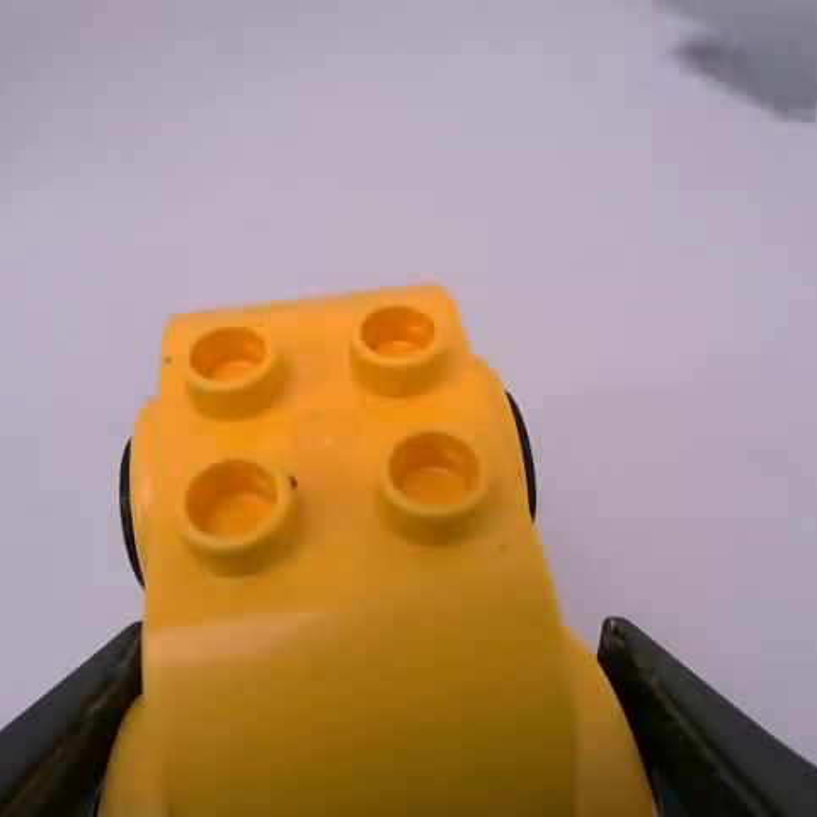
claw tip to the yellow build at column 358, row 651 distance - 41 millimeters
